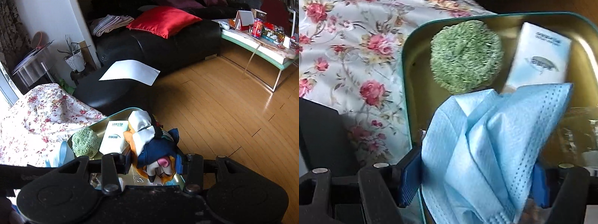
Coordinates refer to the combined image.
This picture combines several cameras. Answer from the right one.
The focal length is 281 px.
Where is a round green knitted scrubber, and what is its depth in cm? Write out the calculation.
Location: (465, 56)
Edges: (430, 65), (502, 48)
Apparent size = √((502 − 430)² + (65 − 48)²) = 74 px
Actual size ≈ 5.9 cm
Depth = focal length × actual size ÷ apparent size = 281 × 5.9 ÷ 74 = 22.4 cm
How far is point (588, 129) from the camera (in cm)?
25.1
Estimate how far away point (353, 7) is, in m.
0.238
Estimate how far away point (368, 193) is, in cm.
7.7
